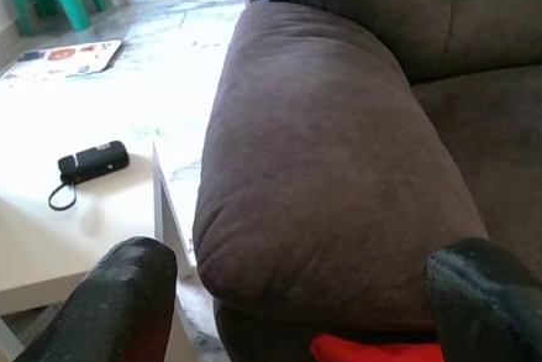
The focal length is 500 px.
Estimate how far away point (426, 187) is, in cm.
43.2
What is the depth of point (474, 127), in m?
0.67
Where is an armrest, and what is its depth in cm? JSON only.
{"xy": [332, 188], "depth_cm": 40.2}
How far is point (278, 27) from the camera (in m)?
0.72
